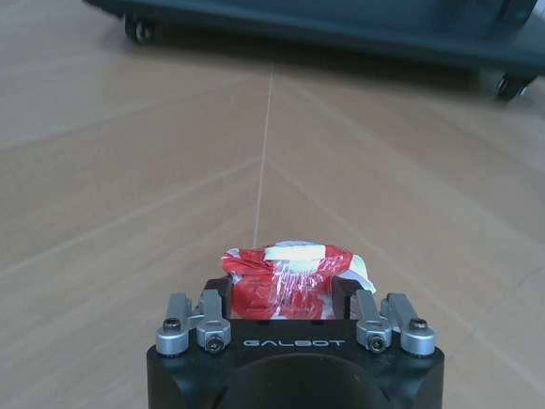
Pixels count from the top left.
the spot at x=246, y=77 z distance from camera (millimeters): 465
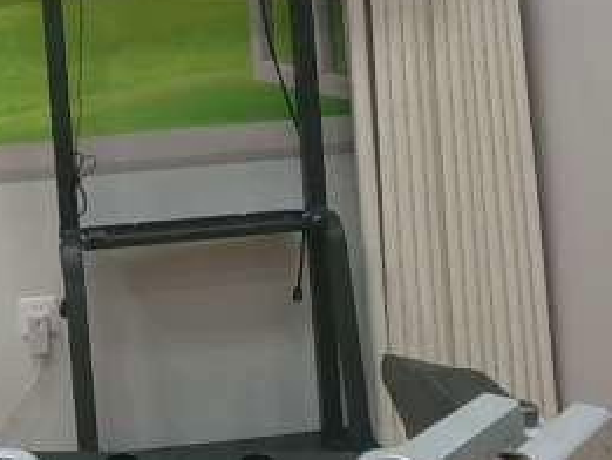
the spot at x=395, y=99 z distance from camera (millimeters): 1934
